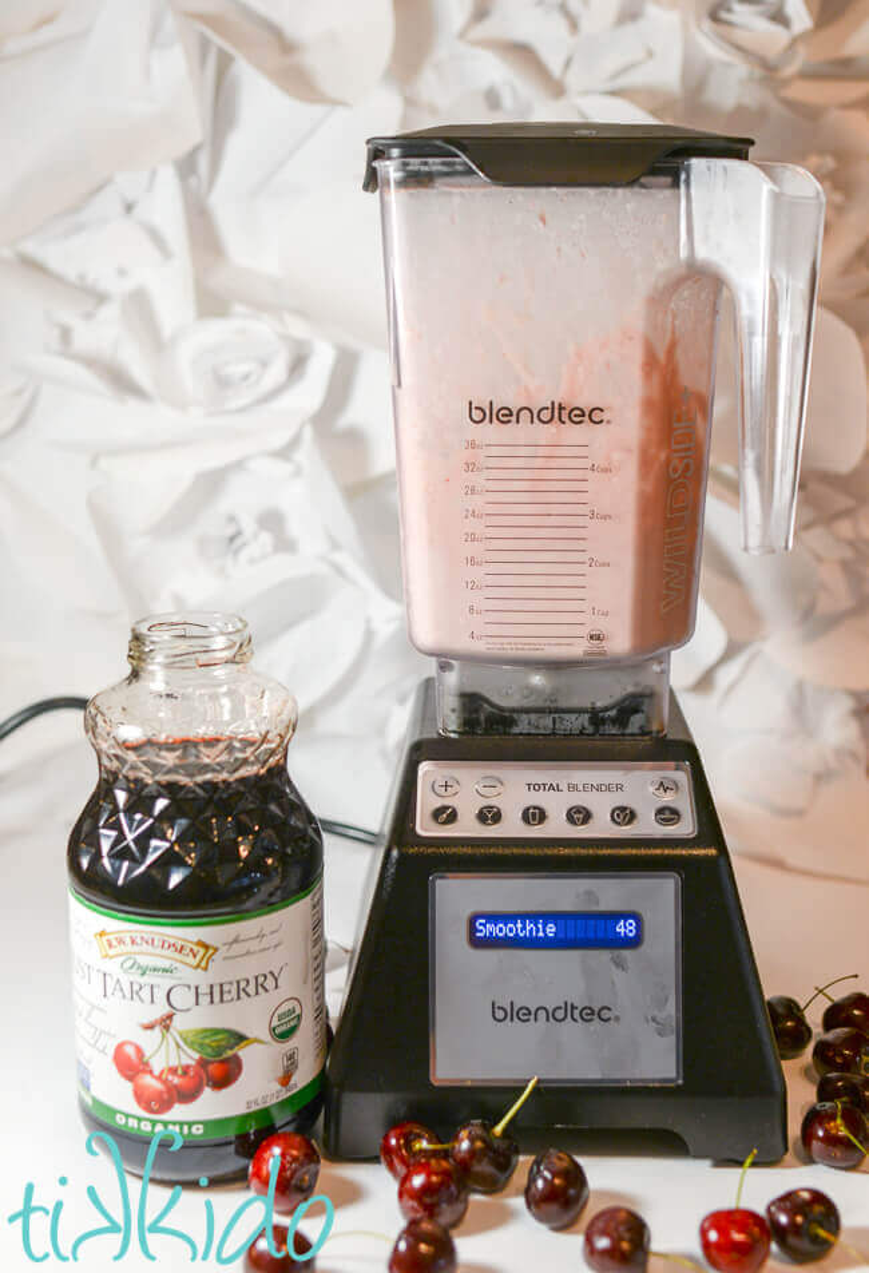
* **width across the fresh cherry seen at (488, 1149):** 25 mm
* **the glass juice bottle size along longest axis:** 213 mm
* **the black blender lid major axis length:** 144 mm
* **bigger in real life the clear plastic blender pitcher or the blendtec blender seen at (567, 630):** the blendtec blender
